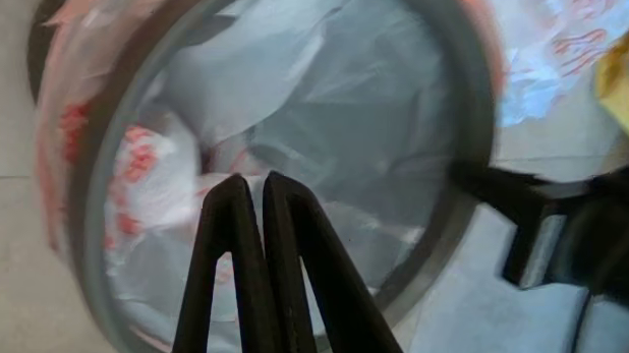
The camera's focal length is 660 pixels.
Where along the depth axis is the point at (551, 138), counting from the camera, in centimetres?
About 82.1 centimetres from the camera.

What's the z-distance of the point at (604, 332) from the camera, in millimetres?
Its depth is about 1109 millimetres.

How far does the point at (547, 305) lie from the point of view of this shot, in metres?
The point at (547, 305) sits about 1.020 metres away.

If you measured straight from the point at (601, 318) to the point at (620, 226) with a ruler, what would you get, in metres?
approx 0.825 metres

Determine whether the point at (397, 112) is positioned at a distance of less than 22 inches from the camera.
Yes

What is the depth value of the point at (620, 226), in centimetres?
The point at (620, 226) sits about 34.8 centimetres away.

